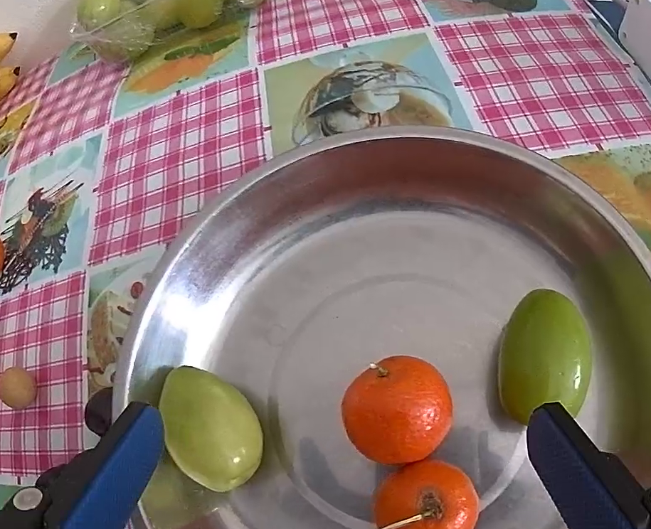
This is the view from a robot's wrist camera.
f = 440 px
| camera-to-spot at pixel <223, 37> distance | 31 centimeters. |
| farther one between the spot at pixel <642, 333> and the spot at pixel <282, 77> | The spot at pixel <282, 77>. |
| more distant of the spot at pixel <181, 15> / the spot at pixel <627, 387> | The spot at pixel <181, 15>. |
| depth at the spot at pixel <77, 72> | 37 centimeters. |
